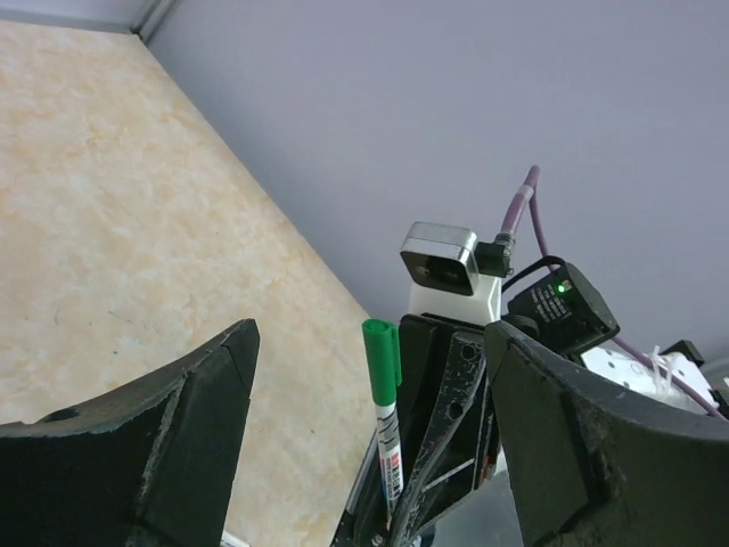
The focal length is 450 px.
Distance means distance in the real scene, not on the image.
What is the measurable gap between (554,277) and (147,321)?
39.4 cm

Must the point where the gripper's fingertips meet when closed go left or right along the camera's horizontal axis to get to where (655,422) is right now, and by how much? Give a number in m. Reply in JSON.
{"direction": "right", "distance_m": 0.043}

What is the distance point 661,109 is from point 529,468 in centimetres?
67.7

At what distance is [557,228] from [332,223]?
382 millimetres

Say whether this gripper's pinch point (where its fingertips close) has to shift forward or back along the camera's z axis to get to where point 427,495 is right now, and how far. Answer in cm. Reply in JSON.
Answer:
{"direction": "forward", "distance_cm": 9.5}

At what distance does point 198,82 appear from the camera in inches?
30.36

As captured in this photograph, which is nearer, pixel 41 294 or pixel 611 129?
pixel 41 294

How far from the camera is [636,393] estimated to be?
0.087m

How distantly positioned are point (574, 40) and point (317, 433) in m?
0.628

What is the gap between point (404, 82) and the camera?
0.686 m

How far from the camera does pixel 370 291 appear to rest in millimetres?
841

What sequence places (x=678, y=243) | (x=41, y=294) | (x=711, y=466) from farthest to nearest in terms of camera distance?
1. (x=678, y=243)
2. (x=41, y=294)
3. (x=711, y=466)

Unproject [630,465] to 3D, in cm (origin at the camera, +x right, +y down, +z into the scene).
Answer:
(3.8, 2.8, 6.4)

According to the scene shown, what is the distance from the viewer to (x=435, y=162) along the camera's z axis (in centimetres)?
72.0

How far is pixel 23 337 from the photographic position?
0.366 meters

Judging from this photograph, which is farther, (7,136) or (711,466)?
(7,136)

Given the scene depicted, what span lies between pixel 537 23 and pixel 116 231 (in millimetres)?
605

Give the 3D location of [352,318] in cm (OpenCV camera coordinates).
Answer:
(-3.0, 7.5, 75.6)

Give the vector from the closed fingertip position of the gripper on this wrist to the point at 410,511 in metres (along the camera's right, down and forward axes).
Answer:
(0.020, 0.103, 0.080)

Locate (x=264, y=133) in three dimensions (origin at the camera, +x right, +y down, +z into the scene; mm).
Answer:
(-185, -245, 776)

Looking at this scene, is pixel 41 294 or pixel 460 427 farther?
pixel 41 294

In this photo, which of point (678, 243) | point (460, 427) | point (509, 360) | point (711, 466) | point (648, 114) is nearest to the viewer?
point (711, 466)

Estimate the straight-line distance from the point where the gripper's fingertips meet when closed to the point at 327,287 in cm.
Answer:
60.2

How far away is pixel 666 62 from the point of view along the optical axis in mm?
585

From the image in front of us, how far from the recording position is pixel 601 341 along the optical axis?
0.304 meters

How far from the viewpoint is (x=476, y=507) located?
0.670 metres

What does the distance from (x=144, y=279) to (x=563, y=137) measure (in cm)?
59.7
